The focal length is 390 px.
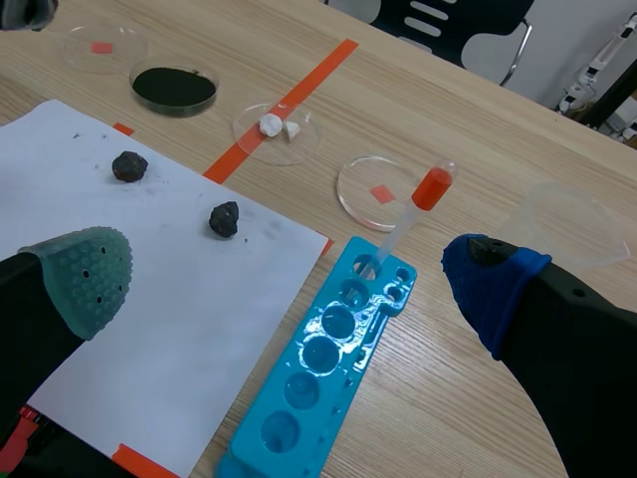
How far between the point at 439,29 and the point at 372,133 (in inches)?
30.82

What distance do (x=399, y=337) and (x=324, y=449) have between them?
0.353ft

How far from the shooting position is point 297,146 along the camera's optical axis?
40.0 cm

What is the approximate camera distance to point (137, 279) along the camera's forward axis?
28.9 centimetres

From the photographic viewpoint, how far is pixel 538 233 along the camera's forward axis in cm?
40.1

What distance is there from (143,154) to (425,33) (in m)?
0.954

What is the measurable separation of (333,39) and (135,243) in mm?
389

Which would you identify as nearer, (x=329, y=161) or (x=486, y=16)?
(x=329, y=161)

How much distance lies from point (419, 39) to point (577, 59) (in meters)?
0.572

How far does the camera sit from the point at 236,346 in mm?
278

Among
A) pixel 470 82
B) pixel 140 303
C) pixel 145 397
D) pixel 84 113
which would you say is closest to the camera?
pixel 145 397

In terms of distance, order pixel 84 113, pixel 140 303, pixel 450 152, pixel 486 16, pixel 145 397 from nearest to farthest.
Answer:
pixel 145 397
pixel 140 303
pixel 84 113
pixel 450 152
pixel 486 16

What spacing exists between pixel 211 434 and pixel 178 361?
5.2 cm

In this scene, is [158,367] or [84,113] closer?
[158,367]

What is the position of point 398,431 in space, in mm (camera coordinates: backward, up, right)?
(-267, -135, 51)

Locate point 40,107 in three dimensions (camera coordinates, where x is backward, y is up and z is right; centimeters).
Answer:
(-36.3, 12.3, -26.9)

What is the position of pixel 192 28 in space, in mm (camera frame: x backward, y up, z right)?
(-481, 260, -165)

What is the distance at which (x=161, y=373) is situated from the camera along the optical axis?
25.7 centimetres

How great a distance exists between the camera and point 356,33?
1.801 ft

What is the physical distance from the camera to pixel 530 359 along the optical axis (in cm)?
8.5

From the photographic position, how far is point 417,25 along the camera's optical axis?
1052mm

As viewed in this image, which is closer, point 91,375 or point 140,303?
point 91,375

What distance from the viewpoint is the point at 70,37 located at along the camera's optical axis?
0.429m
